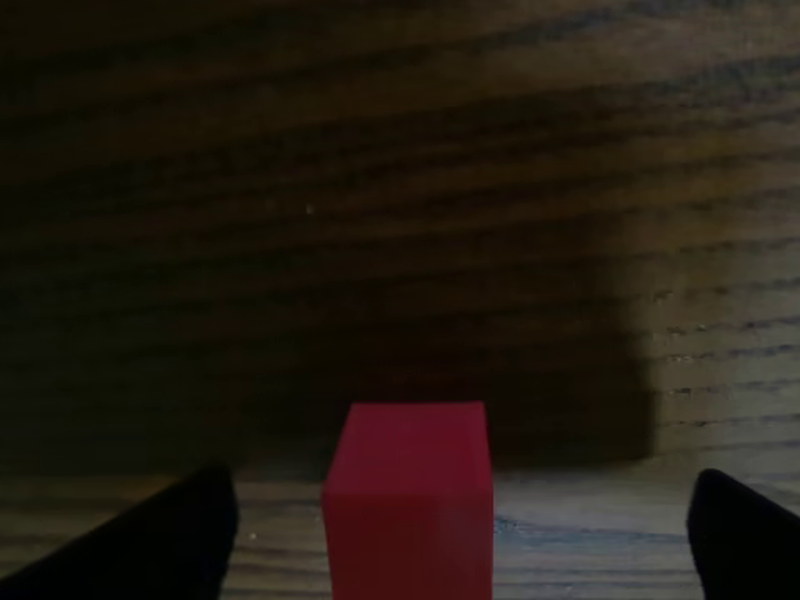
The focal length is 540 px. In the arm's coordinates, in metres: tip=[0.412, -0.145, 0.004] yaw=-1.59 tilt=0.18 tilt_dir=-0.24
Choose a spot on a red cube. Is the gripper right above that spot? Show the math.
Red cube: at (409, 482)
Where the gripper would land: (457, 500)
Error right in the picture ≈ -0.008 m
Error up in the picture ≈ 0.011 m
Picture right, in the arm's axes = (cos(yaw), sin(yaw)) = (cos(-1.59), sin(-1.59)) = (-0.019, -1.000)
Picture up, in the arm's axes = (-sin(yaw), cos(yaw)) = (1.000, -0.019)
Move = error right × picture right + error up × picture up = -0.008 × (-0.019, -1.000) + 0.011 × (1.000, -0.019) = (0.011, 0.008) m
Target = tip + move = (0.412, -0.145) + (0.011, 0.008) = (0.423, -0.137) m
Length of the move = √(0.011² + 0.008²) = 0.014 m
Lined up (within 0.02 m)? 0.014 < 0.02, so yes
